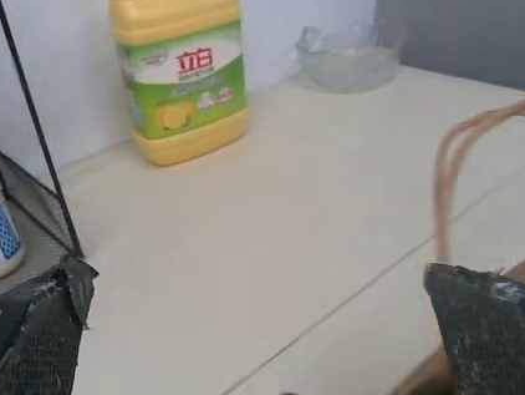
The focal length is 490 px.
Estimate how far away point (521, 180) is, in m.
0.50
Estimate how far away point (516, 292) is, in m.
0.08
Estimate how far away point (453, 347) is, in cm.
9.3
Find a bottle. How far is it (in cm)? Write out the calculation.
Pixel: (176, 30)
Opposite edges: (120, 53), (239, 26)
Size in the image = sqrt((239 - 120)^2 + (53 - 26)^2) = 122 px
Actual size: about 14.3 cm
Depth = focal length * actual size / size in the image = 490 * 14.3 / 122 = 57.4 cm
